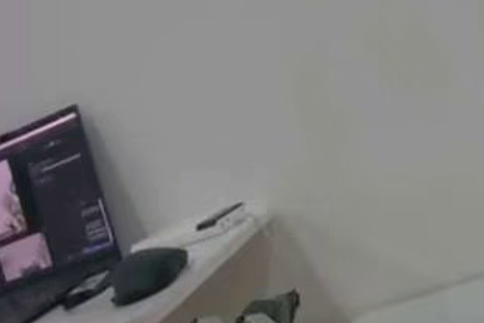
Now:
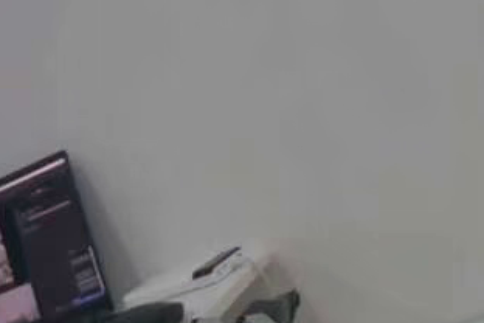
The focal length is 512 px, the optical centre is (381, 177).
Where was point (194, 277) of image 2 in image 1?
[198, 228]
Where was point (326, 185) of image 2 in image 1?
[327, 145]
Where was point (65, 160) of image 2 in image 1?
[77, 114]
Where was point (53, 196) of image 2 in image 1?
[65, 149]
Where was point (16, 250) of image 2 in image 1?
[29, 201]
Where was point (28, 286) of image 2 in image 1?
[40, 235]
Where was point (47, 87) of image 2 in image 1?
[59, 43]
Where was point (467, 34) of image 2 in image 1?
[469, 0]
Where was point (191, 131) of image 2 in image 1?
[198, 89]
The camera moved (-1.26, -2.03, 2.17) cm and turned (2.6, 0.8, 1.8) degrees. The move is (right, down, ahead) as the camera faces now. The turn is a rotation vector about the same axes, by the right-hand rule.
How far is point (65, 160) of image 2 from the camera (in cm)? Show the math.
Same point in image 1: (77, 114)
Lens distortion: small
With the camera's turn undone = (77, 114) rotated by (-2.6, -0.8, -1.8) degrees = (67, 147)
Disparity in y = 147 - 160 = -13 px
Pixels from centre = 147 - 177 = -30 px
Depth = (focal length × move down - pixels from centre × move ahead) / disparity = (512 × (-2.03) - (-30) × 2.17) / (-13) = (-1039.36 - (-65.1)) / (-13) = -974.26 / (-13) = 74.9 cm
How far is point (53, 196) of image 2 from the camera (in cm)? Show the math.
Same point in image 1: (65, 149)
Lens distortion: small
With the camera's turn undone = (65, 149) rotated by (-2.6, -0.8, -1.8) degrees = (55, 182)
Disparity in y = 182 - 196 = -14 px
Pixels from centre = 182 - 177 = 5 px
Depth = (focal length × move down - pixels from centre × move ahead) / disparity = (512 × (-2.03) - 5 × 2.17) / (-14) = (-1039.36 - 10.85) / (-14) = -1050.21 / (-14) = 75.0 cm
